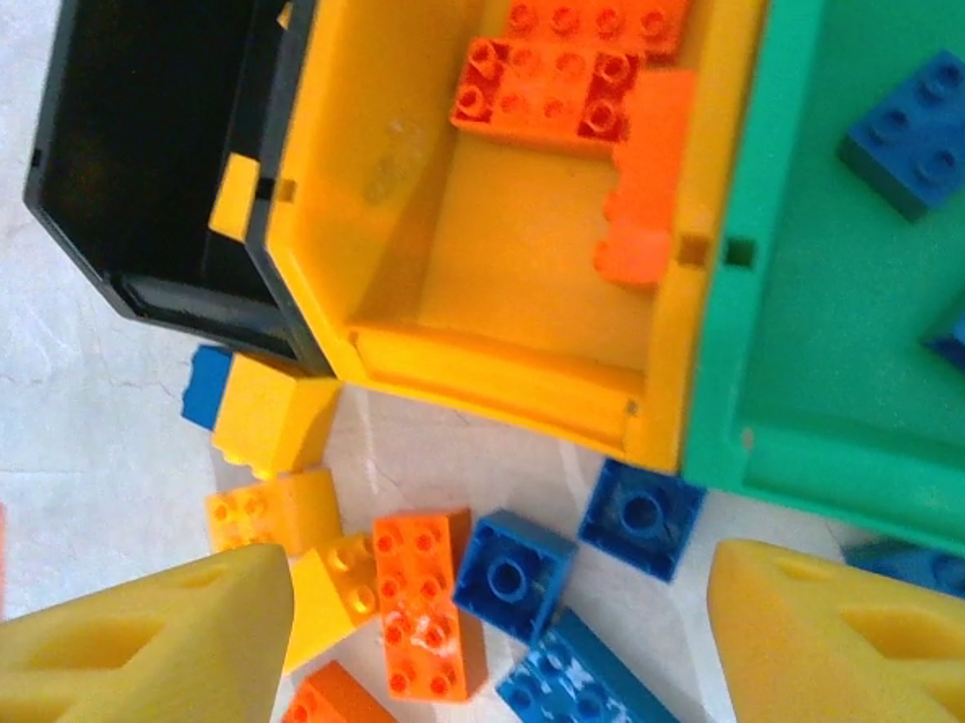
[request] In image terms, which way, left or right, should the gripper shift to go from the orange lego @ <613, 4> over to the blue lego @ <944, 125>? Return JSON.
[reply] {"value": "right"}
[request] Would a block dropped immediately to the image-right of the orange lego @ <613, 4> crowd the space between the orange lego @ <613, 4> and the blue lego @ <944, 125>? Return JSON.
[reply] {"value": "yes"}
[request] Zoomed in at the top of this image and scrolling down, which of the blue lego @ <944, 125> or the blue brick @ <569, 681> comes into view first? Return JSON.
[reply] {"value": "the blue lego"}
